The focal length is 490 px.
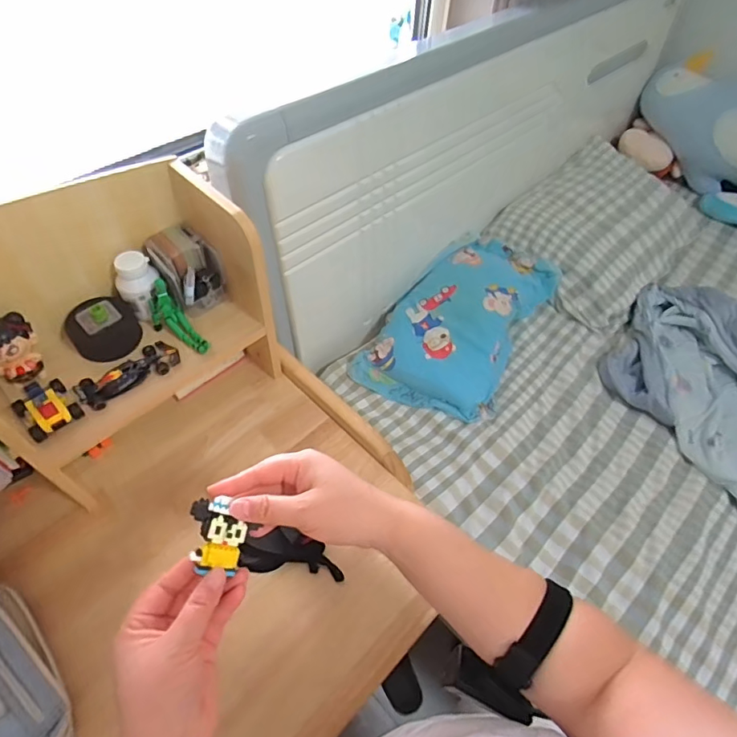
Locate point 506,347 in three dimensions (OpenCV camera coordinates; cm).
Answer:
(29.7, -4.6, 105.0)

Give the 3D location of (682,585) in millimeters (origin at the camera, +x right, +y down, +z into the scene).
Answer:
(519, 359, 804)

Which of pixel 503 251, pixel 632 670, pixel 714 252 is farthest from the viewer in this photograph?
pixel 714 252

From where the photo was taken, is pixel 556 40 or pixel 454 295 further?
pixel 556 40

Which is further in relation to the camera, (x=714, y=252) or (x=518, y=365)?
(x=714, y=252)

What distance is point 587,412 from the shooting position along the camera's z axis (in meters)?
0.996

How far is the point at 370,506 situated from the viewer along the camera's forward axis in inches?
14.50

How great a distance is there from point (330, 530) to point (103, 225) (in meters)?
0.492

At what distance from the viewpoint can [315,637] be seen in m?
0.569

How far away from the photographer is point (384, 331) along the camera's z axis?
1.011 m

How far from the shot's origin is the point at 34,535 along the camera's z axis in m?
0.636

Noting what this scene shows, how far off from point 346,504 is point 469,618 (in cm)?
12.5

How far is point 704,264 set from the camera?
1319mm

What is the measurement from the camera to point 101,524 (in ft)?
2.094

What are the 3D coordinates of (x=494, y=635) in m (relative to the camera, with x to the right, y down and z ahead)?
(0.092, 0.195, 0.356)

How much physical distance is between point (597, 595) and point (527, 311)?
0.619 meters

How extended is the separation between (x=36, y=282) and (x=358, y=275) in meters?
0.549

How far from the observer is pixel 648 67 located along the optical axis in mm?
1546

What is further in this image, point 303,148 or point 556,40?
point 556,40

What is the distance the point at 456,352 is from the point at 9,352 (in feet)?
2.398

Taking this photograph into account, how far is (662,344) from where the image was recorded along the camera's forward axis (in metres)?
1.098

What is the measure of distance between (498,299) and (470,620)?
0.784 m

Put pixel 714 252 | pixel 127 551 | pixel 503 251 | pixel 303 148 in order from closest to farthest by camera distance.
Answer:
pixel 127 551 < pixel 303 148 < pixel 503 251 < pixel 714 252
